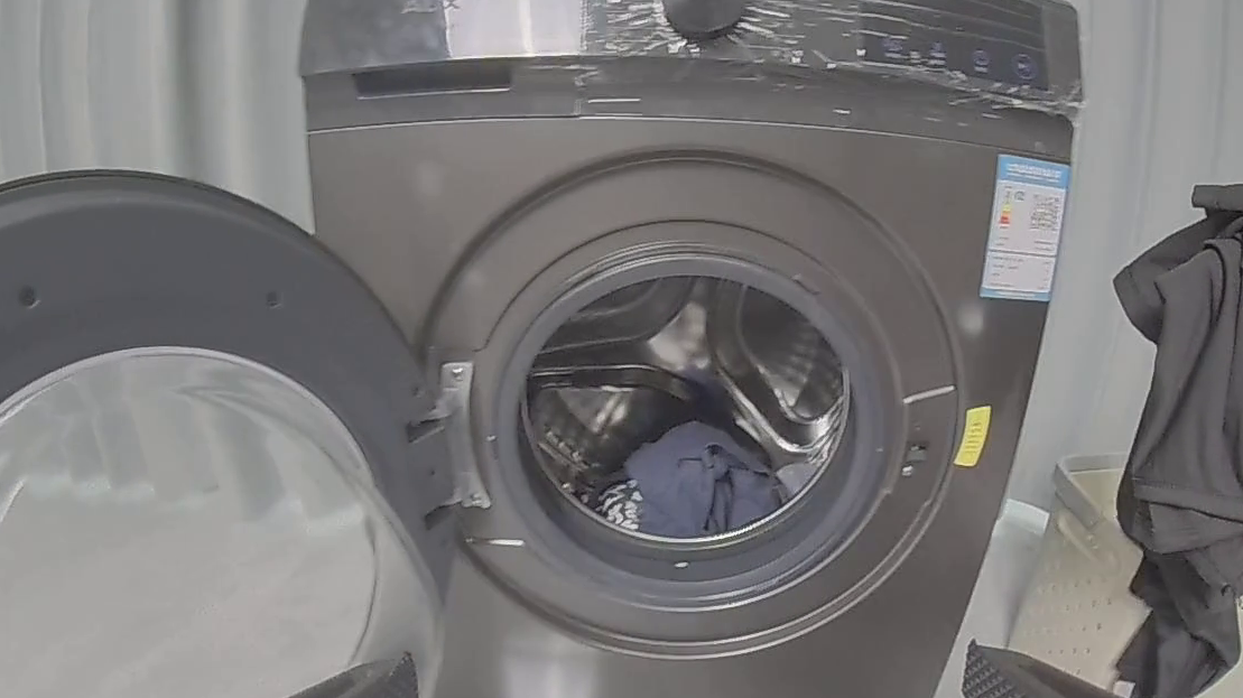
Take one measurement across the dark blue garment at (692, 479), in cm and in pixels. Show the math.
Physical size ≈ 15.0 cm
Edge pixels: (640, 490), (764, 465)
Apparent size = √((764 − 640)² + (490 − 465)²) = 126 px
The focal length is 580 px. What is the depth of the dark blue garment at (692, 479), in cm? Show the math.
Distance from the camera = focal length × physical size ÷ apparent size = 580 × 15.0 ÷ 126 = 69.0 cm
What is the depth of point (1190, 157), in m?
0.89
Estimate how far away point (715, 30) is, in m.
0.34
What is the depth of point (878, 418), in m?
0.46
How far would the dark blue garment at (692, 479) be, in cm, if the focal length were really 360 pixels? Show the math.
Distance from the camera = focal length × physical size ÷ apparent size = 360 × 15.0 ÷ 126 = 42.9 cm
